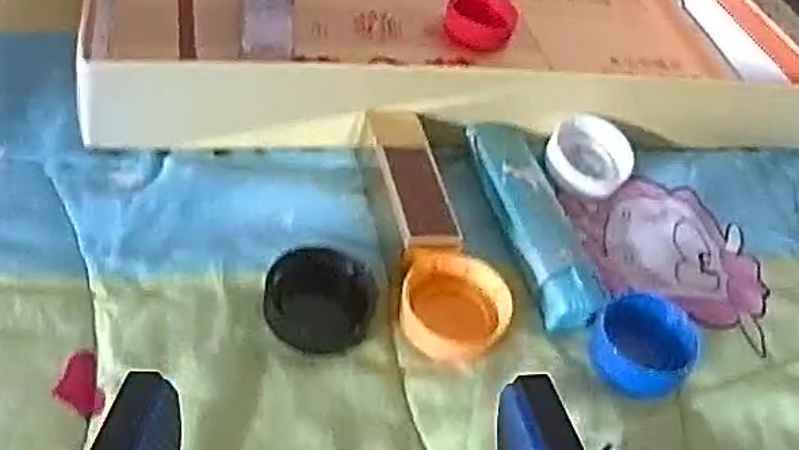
Input: Where should a robot be, right or left of the blue cap @ 642,346, to push it away from the side edge of the picture it's nearest?
[a] right
[b] left
Output: [a]
Input: Does the blue cap @ 642,346 appear somewhere other than right of the photo's centre?
[a] no
[b] yes
Output: [a]
